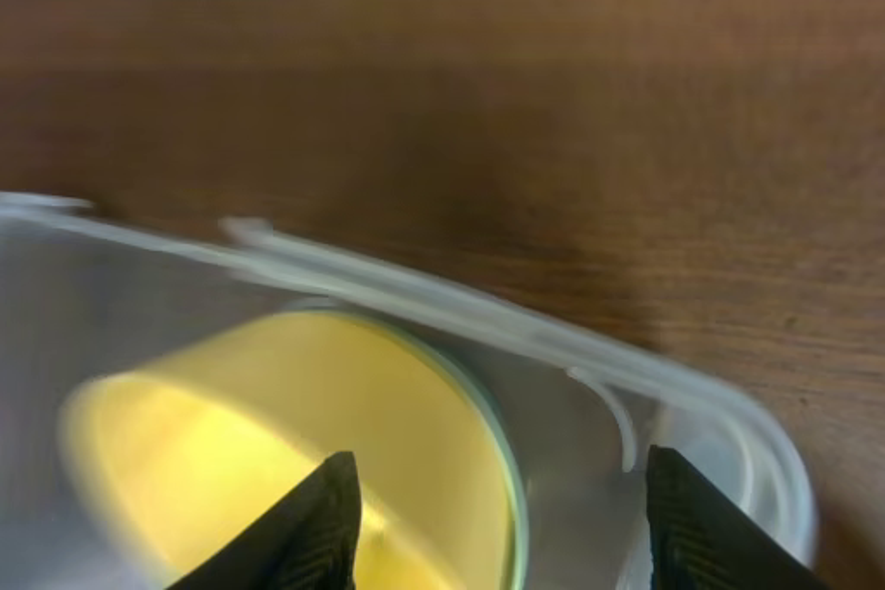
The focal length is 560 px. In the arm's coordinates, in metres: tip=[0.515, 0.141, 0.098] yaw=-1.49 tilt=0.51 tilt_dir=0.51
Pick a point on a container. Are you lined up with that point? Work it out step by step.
Container: pixel (82, 295)
Where the gripper would land: (556, 386)
Error right in the picture ≈ -0.209 m
Error up in the picture ≈ 0.030 m
Picture right, in the arm's axes = (cos(yaw), sin(yaw)) = (cos(-1.49), sin(-1.49)) = (0.081, -0.997)
Picture up, in the arm's axes = (-sin(yaw), cos(yaw)) = (0.997, 0.081)
Move = error right × picture right + error up × picture up = -0.209 × (0.081, -0.997) + 0.030 × (0.997, 0.081) = (0.013, 0.211) m
New position = tip + move = (0.515, 0.141) + (0.013, 0.211) = (0.528, 0.352) m
Length of the move = √(0.013² + 0.211²) = 0.211 m
Lined up (within 0.02 m)? 0.211 ≥ 0.02, so no
